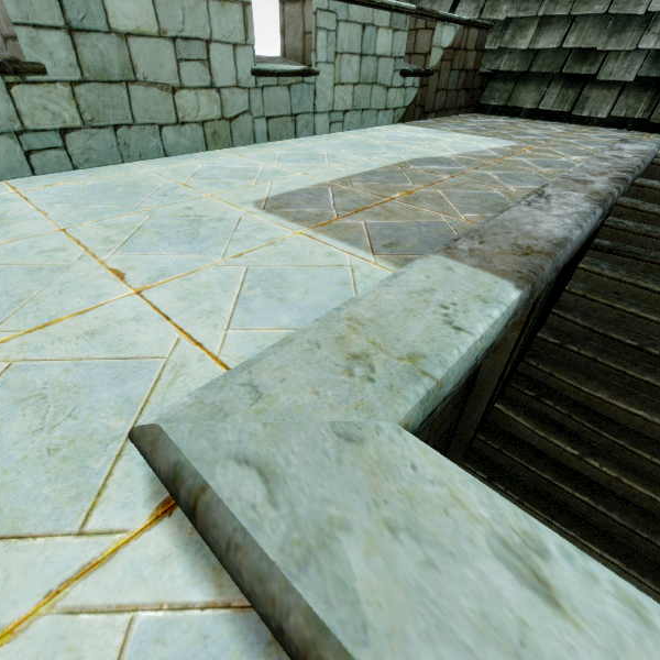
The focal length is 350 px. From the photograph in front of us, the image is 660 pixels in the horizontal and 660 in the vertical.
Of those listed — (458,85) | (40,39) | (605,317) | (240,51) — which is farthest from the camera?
(458,85)

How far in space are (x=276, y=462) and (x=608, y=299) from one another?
5.33 meters

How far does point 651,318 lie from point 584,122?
5.33 metres

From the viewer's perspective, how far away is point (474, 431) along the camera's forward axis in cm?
457

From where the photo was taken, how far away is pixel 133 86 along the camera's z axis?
336cm

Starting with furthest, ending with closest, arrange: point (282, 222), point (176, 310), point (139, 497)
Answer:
point (282, 222)
point (176, 310)
point (139, 497)

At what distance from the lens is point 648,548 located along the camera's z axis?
368 centimetres

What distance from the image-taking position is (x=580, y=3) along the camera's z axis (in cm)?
747

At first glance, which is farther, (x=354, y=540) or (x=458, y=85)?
(x=458, y=85)

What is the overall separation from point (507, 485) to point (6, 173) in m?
5.99

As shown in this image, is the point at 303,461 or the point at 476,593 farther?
the point at 303,461

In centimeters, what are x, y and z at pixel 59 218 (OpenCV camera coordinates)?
(-183, -76, 236)

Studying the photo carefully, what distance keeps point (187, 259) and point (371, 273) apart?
1.02 metres

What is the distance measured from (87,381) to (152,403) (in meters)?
0.27

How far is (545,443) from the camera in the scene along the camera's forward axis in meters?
4.30

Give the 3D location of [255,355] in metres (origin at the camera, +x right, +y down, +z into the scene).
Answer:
(-0.26, 0.09, 1.23)

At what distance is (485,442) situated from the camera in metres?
4.48

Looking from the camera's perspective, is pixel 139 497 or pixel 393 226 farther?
pixel 393 226

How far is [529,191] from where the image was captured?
3244 millimetres

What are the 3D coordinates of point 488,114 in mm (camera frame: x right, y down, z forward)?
(3768, -5105, 8324)

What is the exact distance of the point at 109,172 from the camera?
10.8ft

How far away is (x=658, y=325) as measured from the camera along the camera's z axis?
4.33m

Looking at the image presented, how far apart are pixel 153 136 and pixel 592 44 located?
9.08 meters
